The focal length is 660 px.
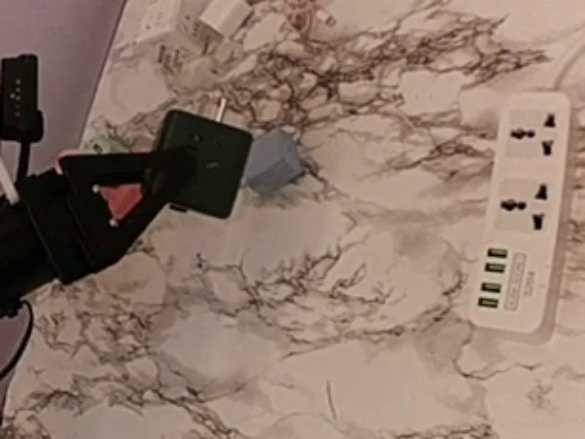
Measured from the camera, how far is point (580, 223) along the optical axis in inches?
15.73

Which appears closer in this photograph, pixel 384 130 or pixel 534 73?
pixel 534 73

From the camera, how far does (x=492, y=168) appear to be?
0.415 meters

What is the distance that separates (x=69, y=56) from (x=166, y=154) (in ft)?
1.829

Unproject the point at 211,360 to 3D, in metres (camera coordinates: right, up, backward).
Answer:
(-0.066, -0.116, -0.531)

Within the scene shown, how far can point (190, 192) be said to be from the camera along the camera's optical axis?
40.1 cm

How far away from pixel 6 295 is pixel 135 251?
0.906ft

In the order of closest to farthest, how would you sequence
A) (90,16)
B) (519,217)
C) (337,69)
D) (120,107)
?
(519,217) → (337,69) → (120,107) → (90,16)

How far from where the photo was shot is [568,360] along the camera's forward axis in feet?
1.223

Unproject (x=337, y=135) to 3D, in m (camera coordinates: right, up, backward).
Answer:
(0.037, 0.069, -0.539)

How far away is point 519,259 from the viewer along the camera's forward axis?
15.14 inches

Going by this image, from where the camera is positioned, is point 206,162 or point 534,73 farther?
point 534,73

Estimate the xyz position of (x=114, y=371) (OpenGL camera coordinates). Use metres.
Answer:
(-0.167, -0.143, -0.594)

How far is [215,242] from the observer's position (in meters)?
0.575

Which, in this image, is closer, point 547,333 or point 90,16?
point 547,333

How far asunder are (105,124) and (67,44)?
0.191m

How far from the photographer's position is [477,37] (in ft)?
1.621

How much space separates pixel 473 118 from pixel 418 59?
7.8 centimetres

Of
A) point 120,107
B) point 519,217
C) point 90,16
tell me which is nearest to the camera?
point 519,217

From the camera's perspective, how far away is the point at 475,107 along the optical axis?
1.552 ft

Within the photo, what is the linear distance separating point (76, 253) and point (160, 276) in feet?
0.833

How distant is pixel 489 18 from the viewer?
1.616 ft

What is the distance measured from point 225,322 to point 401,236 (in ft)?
0.547
